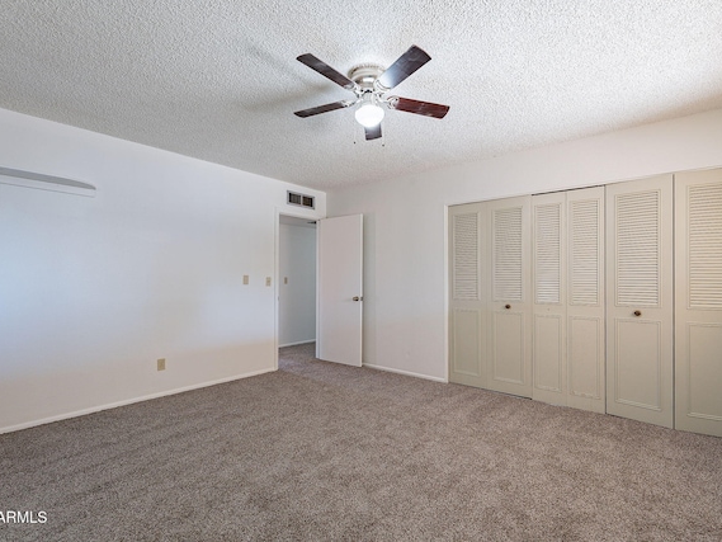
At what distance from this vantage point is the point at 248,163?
4.02 metres

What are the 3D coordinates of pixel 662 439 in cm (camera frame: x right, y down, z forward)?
(221, 124, 268)

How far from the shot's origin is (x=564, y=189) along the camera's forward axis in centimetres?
340

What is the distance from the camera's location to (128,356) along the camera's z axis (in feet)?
11.2

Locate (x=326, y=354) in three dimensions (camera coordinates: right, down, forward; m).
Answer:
(-0.49, 1.19, 5.20)

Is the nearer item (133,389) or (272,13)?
(272,13)

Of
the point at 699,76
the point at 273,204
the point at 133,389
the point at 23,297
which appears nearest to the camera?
the point at 699,76

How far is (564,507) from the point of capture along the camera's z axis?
1902mm

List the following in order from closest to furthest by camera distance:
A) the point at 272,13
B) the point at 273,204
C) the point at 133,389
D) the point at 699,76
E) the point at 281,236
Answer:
the point at 272,13, the point at 699,76, the point at 133,389, the point at 273,204, the point at 281,236

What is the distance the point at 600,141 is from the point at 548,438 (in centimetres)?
252

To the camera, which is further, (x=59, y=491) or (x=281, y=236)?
(x=281, y=236)

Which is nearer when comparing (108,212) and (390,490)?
(390,490)

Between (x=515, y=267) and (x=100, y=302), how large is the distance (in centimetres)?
391

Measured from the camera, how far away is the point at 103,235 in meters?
3.27

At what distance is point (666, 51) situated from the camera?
201cm

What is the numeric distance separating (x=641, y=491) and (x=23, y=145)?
15.8ft

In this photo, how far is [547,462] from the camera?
2.35m

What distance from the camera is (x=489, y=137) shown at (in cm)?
328

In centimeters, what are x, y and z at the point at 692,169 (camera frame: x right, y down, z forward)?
(254, -78, 280)

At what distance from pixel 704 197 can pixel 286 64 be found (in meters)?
3.17

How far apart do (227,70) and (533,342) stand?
11.2 ft

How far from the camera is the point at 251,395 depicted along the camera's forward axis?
3678mm

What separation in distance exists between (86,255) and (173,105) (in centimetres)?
155
